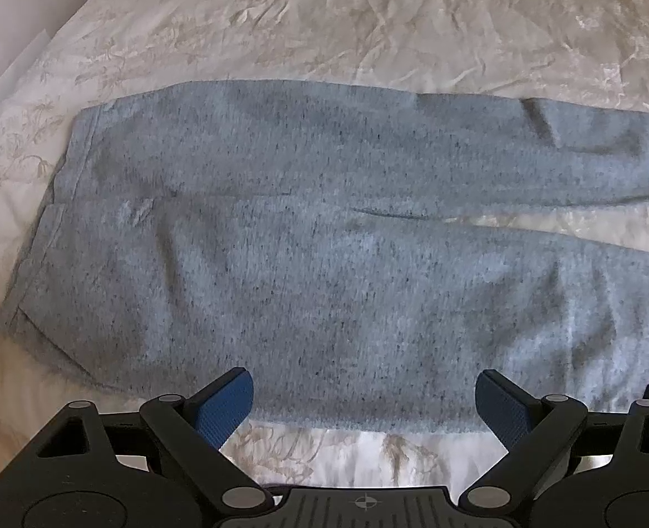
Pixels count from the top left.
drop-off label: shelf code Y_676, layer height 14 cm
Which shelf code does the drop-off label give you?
Y_676
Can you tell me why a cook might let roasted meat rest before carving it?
Resting lets the juices settle back into the meat, so less is lost when it is cut.
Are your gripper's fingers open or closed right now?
Open
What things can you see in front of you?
I can see a pair of trousers or similar garment lying on a patterned cover, with my gripper's fingers at the bottom.
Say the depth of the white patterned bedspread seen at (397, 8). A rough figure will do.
Seen from the camera, the white patterned bedspread seen at (397, 8) lies at a depth of 528 millimeters.
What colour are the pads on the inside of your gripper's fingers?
Dark blue
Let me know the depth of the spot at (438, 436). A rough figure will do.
The distance from the camera to the spot at (438, 436) comes out to 270 millimeters.
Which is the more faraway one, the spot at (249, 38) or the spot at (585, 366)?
Measured from the camera, the farther of the spot at (249, 38) and the spot at (585, 366) is the spot at (249, 38).
